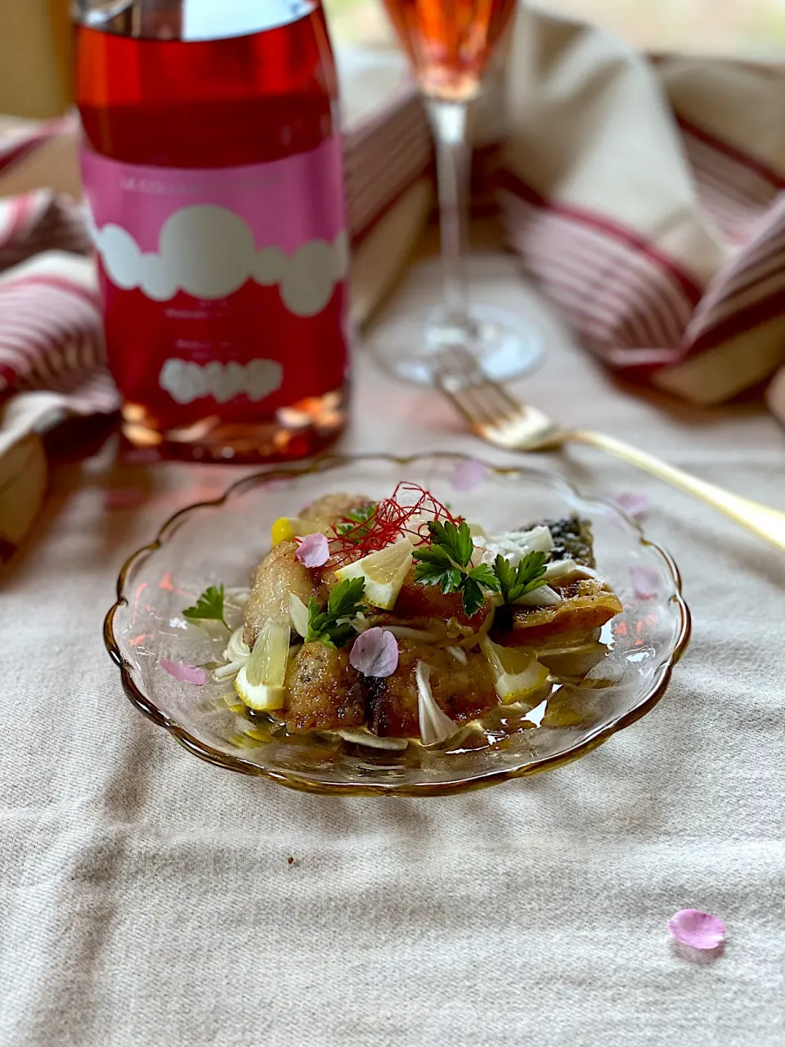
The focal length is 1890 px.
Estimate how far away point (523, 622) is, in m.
0.56
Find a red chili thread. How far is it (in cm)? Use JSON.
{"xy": [392, 523], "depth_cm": 59.7}
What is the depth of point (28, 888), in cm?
53.0
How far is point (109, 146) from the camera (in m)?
0.70
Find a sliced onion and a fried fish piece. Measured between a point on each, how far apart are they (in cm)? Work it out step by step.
Sliced onion: pixel (432, 711), depth ~ 54.0 cm
Fried fish piece: pixel (559, 616), depth ~ 56.1 cm
Difference in the image plane ~ 4.6 cm
Depth difference = 56.1 - 54.0 = 2.1 cm
Straight-line distance = sqrt(difference in the image plane**2 + depth difference**2) = sqrt(4.6**2 + 2.1**2) = 5.1 cm
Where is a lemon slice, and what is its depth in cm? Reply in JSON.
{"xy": [265, 669], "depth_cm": 55.6}
